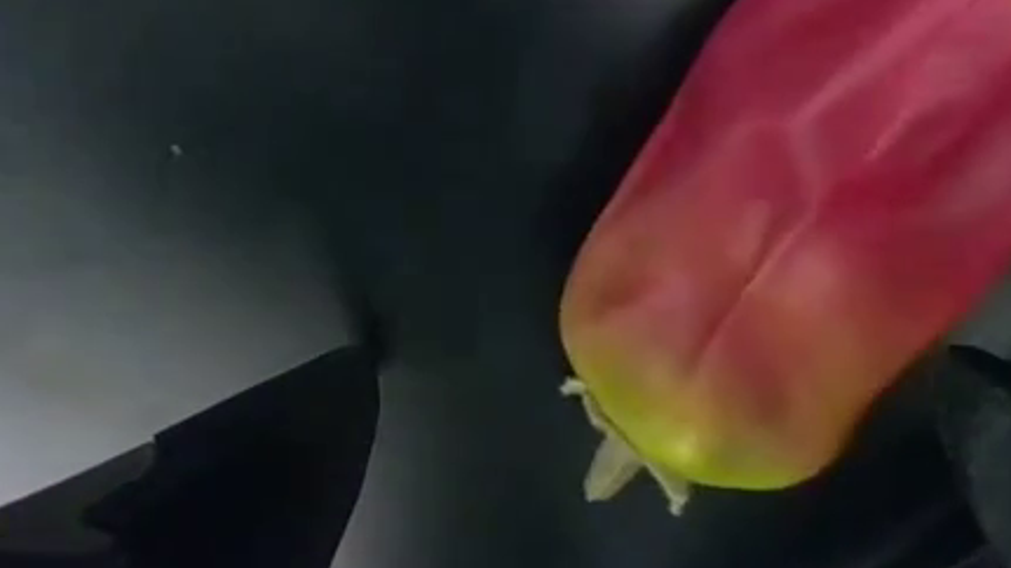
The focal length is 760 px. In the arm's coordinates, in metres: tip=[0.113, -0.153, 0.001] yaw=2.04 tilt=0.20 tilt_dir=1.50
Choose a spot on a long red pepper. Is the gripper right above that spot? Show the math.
Long red pepper: at (944, 130)
Spot straight below the gripper: (666, 385)
Offset right in the image: about 0.025 m
Offset up in the image: about 0.041 m
Image right, in the arm's axes = (cos(yaw), sin(yaw)) = (cos(2.04), sin(2.04)) = (-0.452, 0.892)
Image up, in the arm's axes = (-sin(yaw), cos(yaw)) = (-0.892, -0.452)
Move = offset right * image right + offset up * image up = 0.025 * (-0.452, 0.892) + 0.041 * (-0.892, -0.452) = (-0.048, 0.004) m
New position = tip + move = (0.113, -0.153) + (-0.048, 0.004) = (0.065, -0.149) m
Length of the move = sqrt((-0.048)^2 + 0.004^2) = 0.048 m
Lined up (within 0.02 m)? 0.048 >= 0.02, so no
